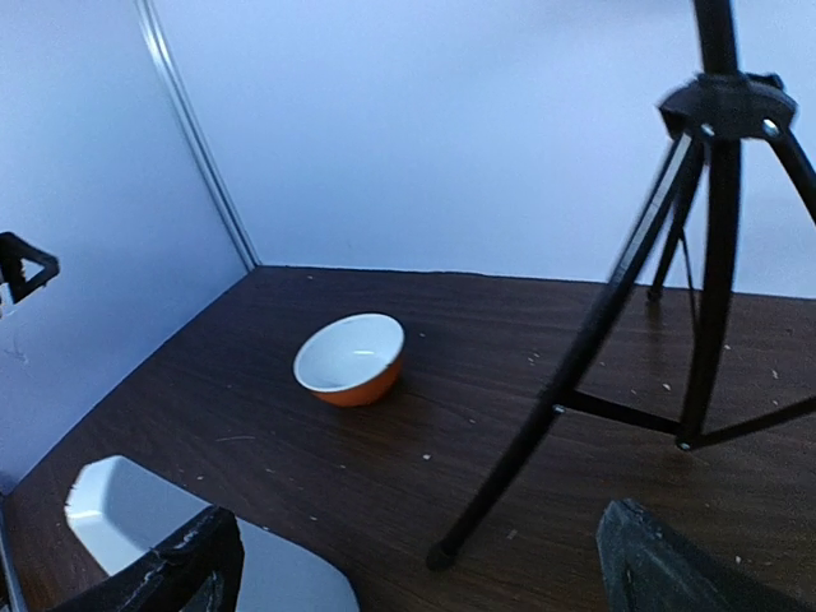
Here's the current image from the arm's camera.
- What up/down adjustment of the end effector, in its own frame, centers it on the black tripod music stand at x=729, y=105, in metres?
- up by 0.110 m
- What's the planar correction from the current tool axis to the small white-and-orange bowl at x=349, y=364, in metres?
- left by 0.072 m, down by 0.159 m
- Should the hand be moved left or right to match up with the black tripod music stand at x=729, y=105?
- right
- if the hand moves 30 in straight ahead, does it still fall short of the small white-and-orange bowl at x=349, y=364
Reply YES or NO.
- NO
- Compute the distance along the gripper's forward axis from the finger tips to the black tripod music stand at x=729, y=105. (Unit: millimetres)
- about 93 mm
